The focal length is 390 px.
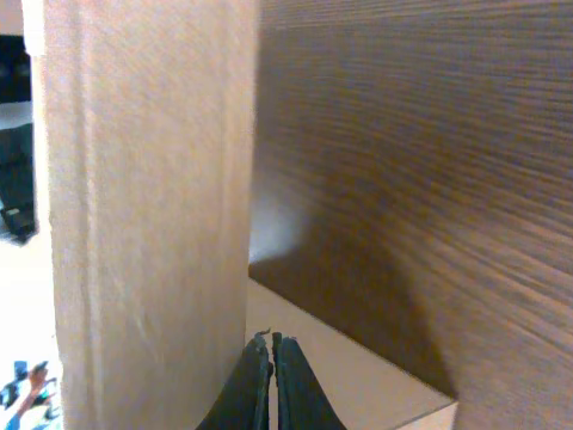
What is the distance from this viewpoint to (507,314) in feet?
0.463

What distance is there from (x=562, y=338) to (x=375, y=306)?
80 mm

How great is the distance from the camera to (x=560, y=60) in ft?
0.421

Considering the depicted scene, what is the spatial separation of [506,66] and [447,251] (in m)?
0.073

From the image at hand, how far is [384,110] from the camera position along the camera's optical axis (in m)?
0.188

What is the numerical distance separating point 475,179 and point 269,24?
193mm

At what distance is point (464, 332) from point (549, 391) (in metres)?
0.032

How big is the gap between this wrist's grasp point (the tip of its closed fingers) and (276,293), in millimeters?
169

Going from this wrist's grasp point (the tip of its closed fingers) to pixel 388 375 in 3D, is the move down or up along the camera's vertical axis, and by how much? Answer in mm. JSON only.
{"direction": "down", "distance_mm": 38}

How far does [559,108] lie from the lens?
5.06 inches

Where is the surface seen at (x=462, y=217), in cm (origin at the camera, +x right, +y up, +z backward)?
(7.0, -0.1, -15.5)

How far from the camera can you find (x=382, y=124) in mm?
190

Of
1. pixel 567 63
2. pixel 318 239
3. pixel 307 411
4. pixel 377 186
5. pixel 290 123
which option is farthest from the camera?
pixel 290 123

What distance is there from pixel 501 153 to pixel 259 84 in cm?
18.7

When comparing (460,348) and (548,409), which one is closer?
(548,409)

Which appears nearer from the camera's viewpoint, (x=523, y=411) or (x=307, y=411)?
(x=307, y=411)

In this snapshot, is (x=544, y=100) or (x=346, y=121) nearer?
(x=544, y=100)

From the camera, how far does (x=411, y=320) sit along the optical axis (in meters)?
0.175

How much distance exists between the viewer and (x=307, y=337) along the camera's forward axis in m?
0.206

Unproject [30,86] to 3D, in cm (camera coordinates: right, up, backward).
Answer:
(-18.4, 9.2, -27.0)

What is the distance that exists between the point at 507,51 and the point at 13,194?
0.958 ft

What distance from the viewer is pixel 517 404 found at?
0.138m

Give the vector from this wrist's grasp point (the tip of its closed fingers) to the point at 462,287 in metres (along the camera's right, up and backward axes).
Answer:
(0.073, 0.006, -0.060)

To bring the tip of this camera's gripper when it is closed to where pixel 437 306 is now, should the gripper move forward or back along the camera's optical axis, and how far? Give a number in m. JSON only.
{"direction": "forward", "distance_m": 0.070}

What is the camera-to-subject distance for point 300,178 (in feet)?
0.797

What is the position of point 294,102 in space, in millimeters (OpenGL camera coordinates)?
(5, 72, -249)

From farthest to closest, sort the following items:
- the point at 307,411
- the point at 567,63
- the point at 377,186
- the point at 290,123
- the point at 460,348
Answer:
1. the point at 290,123
2. the point at 377,186
3. the point at 460,348
4. the point at 567,63
5. the point at 307,411
